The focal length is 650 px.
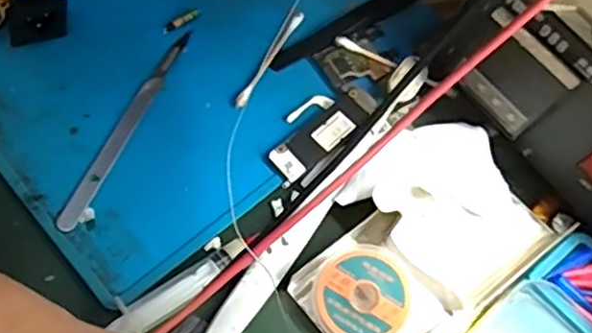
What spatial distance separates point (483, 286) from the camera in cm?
32.6

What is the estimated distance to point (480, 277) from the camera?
12.89 inches

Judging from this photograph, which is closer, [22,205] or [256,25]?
[22,205]

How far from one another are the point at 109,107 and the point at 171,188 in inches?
2.18

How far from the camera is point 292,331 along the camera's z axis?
0.301 m

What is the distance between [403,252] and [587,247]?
91 mm

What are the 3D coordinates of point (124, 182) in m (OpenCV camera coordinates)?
(-0.084, 0.008, 0.312)

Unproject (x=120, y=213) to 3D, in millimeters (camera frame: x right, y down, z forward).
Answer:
(-84, 23, 305)

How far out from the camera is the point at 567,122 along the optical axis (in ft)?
1.098

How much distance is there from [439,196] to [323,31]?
0.358 ft

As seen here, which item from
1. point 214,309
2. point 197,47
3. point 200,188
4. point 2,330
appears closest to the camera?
point 2,330

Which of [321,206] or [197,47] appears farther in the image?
[197,47]

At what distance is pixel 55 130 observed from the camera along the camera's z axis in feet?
1.027

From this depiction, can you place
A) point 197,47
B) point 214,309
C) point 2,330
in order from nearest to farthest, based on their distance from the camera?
1. point 2,330
2. point 214,309
3. point 197,47

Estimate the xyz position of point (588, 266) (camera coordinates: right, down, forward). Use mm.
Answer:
(135, 47, 340)

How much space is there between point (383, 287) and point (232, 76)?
13.4 cm

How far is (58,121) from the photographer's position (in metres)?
0.317

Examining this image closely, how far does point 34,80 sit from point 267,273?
155 millimetres

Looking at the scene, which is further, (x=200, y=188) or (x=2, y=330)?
(x=200, y=188)

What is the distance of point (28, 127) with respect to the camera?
1.016ft

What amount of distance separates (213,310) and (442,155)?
0.450 feet

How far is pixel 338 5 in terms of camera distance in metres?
0.377

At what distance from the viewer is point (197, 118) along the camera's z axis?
1.106 feet
